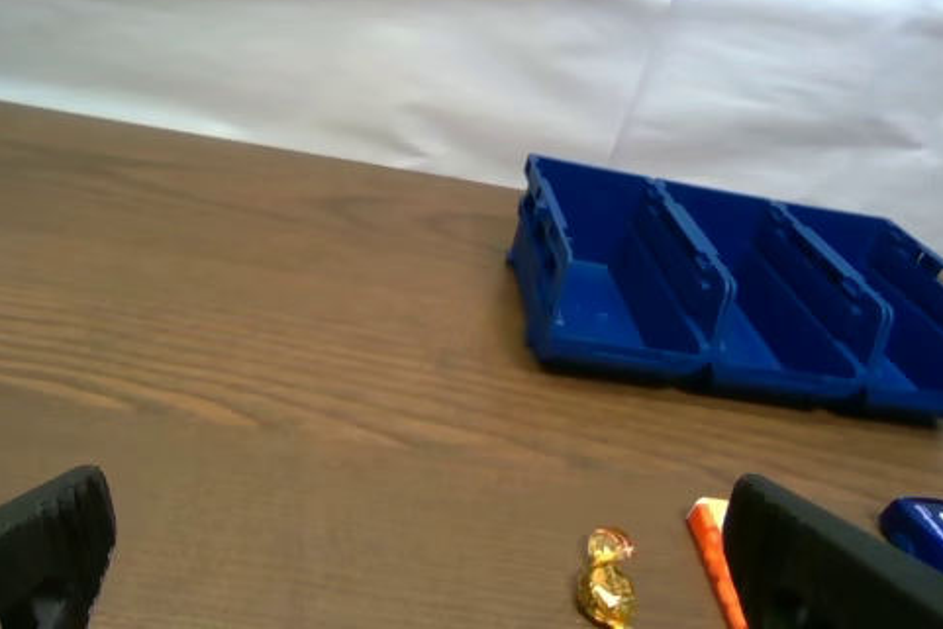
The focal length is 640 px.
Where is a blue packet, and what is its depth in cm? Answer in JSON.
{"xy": [932, 530], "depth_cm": 30.3}
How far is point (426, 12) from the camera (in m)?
0.550
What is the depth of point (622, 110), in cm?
59.6
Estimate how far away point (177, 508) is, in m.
0.271
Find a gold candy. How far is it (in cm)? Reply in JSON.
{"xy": [604, 586], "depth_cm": 26.1}
